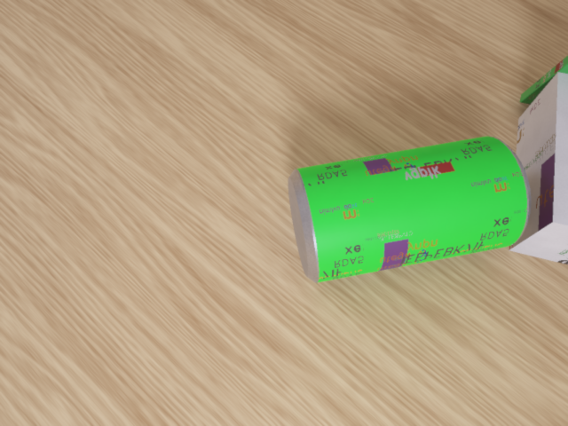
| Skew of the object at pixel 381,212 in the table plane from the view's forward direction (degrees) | 80 |
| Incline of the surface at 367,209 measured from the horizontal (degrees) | 17 |
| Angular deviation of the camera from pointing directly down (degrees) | 23 |
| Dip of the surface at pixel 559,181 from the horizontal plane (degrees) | 0 |
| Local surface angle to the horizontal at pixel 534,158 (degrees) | 90 |
